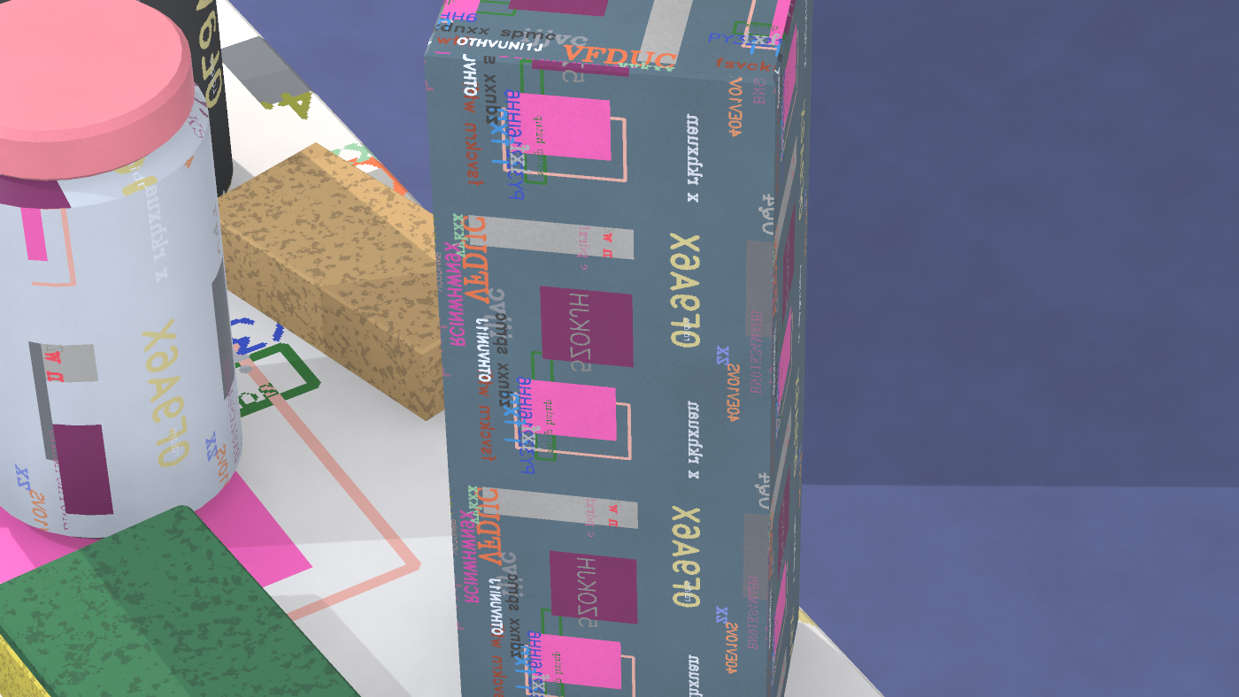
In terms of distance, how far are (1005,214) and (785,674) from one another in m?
1.32

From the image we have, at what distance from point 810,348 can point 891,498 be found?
137 millimetres

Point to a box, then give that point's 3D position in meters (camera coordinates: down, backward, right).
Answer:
(341, 270), at (-0.022, -1.009, -0.077)

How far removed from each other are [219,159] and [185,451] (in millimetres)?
140

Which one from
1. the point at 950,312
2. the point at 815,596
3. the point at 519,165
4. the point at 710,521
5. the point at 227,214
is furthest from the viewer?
the point at 950,312

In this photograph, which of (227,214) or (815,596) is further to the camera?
(815,596)

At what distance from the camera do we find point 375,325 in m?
0.99

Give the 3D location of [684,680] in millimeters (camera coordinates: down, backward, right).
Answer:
(79, -863, 15)

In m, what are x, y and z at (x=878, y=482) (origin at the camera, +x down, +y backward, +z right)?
(0.074, -2.019, 0.144)

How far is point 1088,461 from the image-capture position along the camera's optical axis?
2.03 m

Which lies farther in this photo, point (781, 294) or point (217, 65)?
point (217, 65)

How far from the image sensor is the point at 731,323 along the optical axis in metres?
0.79

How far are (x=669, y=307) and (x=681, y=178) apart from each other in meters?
0.04

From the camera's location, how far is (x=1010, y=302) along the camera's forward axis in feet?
7.02

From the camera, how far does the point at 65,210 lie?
885 millimetres

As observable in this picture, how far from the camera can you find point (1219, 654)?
1.91 m

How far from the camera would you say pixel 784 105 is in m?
0.77

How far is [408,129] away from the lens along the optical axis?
228.4 cm
